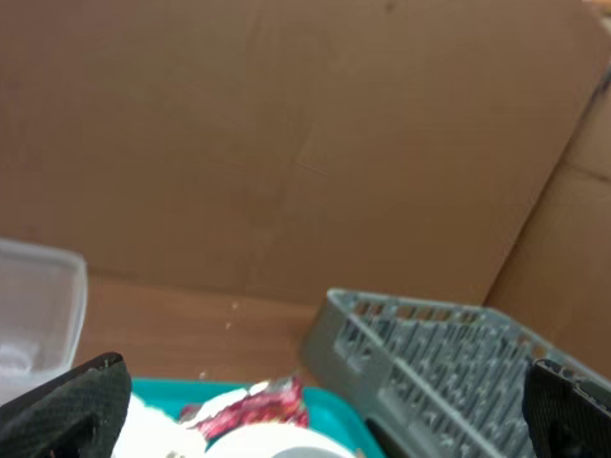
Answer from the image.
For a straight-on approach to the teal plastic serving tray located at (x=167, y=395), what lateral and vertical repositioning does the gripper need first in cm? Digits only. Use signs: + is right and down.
-16.1, 25.6
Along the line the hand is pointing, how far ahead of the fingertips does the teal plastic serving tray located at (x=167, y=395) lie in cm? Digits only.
22.5
